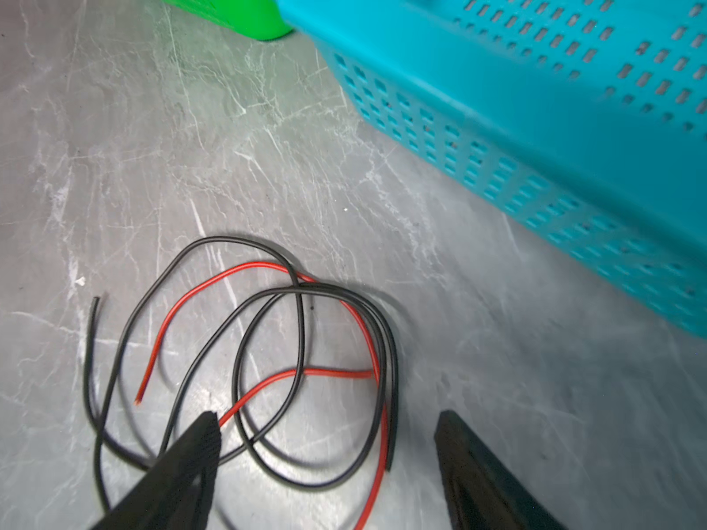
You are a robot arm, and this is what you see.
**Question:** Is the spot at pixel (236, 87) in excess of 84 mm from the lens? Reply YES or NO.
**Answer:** YES.

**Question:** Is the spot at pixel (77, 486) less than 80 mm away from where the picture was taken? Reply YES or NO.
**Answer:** NO.

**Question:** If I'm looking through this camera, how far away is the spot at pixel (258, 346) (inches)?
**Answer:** It's about 6.4 in away.

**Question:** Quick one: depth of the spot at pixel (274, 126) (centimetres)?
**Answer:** Roughly 19.1 cm from the viewpoint.

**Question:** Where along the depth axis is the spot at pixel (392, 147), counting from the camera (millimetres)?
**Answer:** The camera is 176 mm from the spot at pixel (392, 147).

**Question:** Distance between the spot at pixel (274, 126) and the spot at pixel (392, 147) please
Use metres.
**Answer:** Somewhere around 0.079 m.

